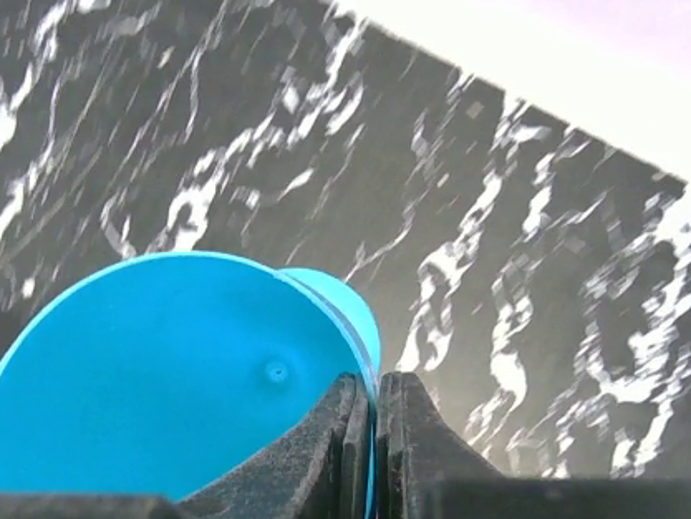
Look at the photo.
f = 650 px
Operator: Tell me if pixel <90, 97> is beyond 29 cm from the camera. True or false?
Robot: true
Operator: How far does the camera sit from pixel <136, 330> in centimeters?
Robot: 17.7 cm
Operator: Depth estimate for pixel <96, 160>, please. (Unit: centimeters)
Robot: 42.0 cm
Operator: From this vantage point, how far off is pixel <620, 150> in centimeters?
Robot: 43.1 cm
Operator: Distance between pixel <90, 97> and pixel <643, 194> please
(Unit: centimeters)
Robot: 36.2 cm
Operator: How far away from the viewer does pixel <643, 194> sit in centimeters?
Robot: 42.3 cm
